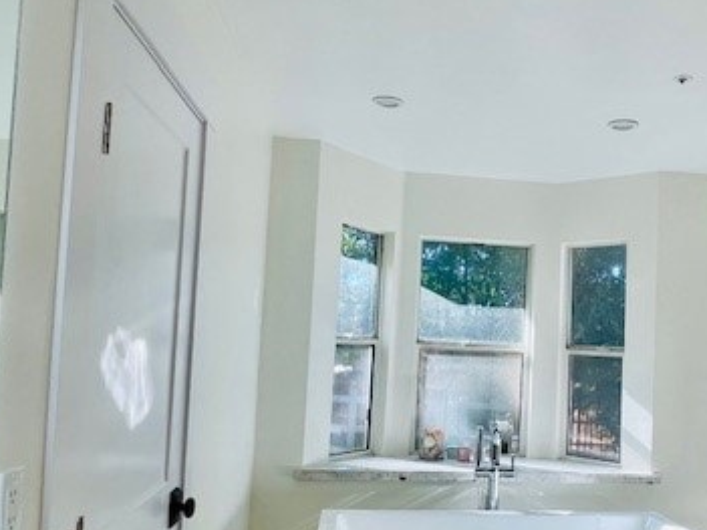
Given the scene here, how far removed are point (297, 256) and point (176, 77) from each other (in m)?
1.72

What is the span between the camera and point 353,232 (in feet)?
12.8

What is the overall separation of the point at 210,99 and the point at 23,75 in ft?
3.73

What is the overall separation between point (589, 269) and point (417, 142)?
1.37 metres

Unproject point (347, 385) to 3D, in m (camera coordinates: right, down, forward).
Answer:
(-0.02, 0.70, 3.81)

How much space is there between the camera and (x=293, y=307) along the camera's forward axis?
138 inches

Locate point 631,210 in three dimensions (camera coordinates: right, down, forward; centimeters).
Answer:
(162, -32, 365)

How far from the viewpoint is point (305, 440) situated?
11.3 feet

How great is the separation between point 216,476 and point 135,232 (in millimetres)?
1317

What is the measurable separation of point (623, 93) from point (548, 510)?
7.04 ft

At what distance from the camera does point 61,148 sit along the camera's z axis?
4.15 feet

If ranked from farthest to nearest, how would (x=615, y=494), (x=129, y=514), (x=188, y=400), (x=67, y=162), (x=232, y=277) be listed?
1. (x=615, y=494)
2. (x=232, y=277)
3. (x=188, y=400)
4. (x=129, y=514)
5. (x=67, y=162)

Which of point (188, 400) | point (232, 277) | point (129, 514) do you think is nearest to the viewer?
point (129, 514)

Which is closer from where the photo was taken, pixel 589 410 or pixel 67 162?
pixel 67 162

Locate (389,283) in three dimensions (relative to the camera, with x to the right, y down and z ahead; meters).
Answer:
(0.23, 0.11, 3.95)

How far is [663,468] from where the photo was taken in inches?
131

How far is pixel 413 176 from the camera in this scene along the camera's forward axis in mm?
4023

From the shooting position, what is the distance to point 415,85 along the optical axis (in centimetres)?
271

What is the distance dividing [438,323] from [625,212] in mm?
1299

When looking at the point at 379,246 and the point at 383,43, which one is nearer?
the point at 383,43

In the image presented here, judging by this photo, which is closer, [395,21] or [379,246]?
[395,21]

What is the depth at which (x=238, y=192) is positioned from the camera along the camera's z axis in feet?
9.11

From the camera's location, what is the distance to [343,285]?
12.6ft
